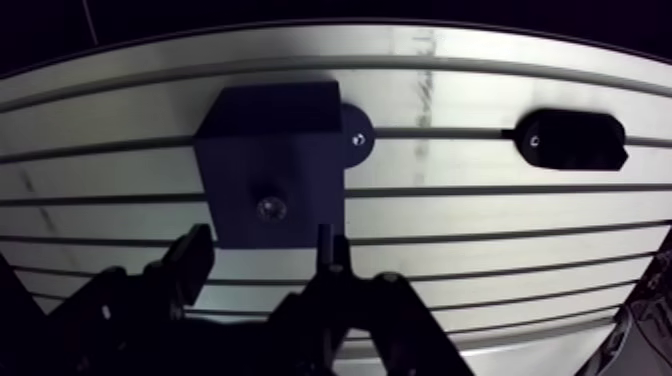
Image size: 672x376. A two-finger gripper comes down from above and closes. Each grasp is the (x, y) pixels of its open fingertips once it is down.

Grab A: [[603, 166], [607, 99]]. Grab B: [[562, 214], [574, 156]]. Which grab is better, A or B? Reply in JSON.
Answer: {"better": "A", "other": "finger_hits_object"}

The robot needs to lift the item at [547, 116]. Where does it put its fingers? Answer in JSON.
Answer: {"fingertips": [[576, 173], [579, 93]]}

